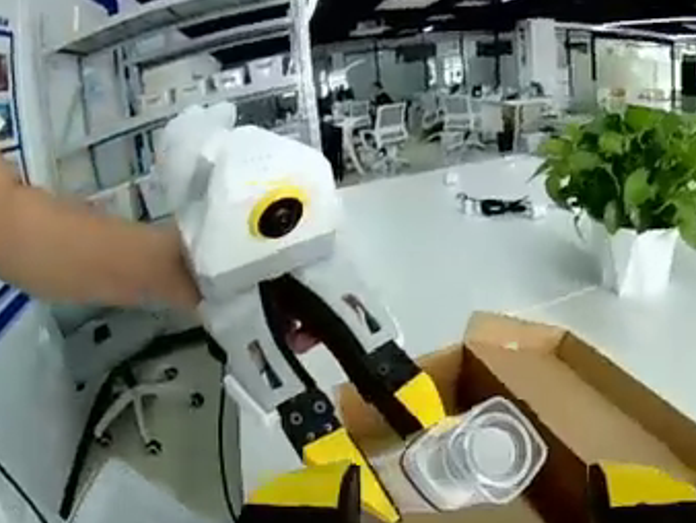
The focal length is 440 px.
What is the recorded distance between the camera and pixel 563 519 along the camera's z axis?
1.009 feet

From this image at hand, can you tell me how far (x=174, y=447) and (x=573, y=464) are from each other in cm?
182.0

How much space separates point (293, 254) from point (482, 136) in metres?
6.313

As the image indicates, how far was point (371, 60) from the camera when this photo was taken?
618.3 centimetres

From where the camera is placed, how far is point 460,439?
11.9 cm

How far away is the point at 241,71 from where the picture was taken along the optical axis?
3.136 metres

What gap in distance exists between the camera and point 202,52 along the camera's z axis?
3.365 m

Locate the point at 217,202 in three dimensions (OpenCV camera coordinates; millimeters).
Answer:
(-56, -24, 177)

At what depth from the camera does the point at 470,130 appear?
5.972 metres

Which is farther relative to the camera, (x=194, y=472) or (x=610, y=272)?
(x=194, y=472)

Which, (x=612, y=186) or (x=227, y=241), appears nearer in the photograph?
(x=227, y=241)

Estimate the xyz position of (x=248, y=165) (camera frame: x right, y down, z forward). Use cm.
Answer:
(-4.5, -4.1, 18.2)

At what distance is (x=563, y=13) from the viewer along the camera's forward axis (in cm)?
510.3

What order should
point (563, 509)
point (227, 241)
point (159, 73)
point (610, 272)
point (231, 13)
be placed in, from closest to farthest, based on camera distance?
1. point (227, 241)
2. point (563, 509)
3. point (610, 272)
4. point (231, 13)
5. point (159, 73)

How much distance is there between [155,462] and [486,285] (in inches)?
64.45

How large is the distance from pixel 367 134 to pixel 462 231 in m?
5.039

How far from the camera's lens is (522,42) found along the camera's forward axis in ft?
18.307

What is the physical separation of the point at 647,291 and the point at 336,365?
52.7 centimetres

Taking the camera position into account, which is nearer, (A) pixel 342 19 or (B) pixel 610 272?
(B) pixel 610 272

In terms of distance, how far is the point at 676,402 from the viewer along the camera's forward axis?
1.253 ft

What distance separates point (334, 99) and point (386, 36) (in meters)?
1.259

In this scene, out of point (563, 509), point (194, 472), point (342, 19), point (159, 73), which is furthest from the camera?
point (342, 19)

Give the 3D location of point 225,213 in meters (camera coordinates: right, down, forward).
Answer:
(-0.053, -0.020, 0.180)
